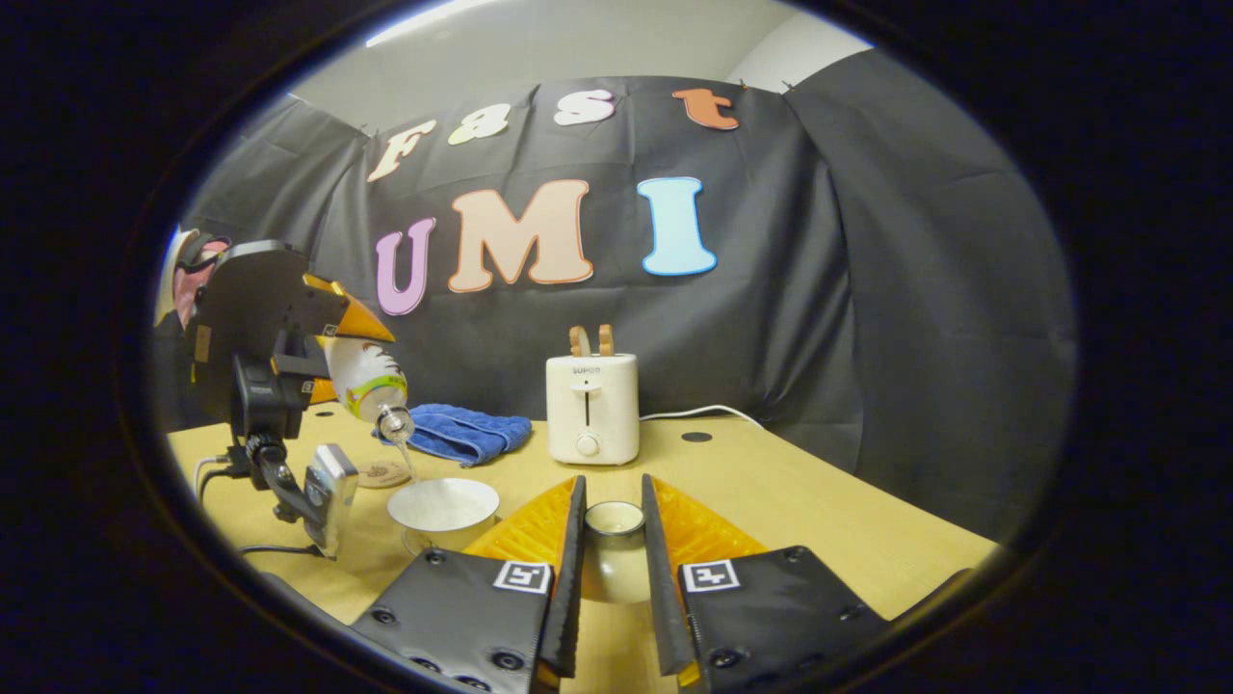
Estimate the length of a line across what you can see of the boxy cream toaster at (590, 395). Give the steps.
Real span ≈ 12.4 cm
Edges: (547, 396), (637, 394)
Span in the image = √((637 - 547)² + (396 - 394)²) = 90 px
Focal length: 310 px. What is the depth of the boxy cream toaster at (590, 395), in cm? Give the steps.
Distance = focal length · real span / span in the image = 310 · 12.4 / 90 = 42.7 cm
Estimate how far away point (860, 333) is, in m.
0.522
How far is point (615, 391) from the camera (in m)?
0.401
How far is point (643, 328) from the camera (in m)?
0.681
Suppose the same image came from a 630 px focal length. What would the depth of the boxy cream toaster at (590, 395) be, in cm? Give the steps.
Distance = focal length · real span / span in the image = 630 · 12.4 / 90 = 86.8 cm
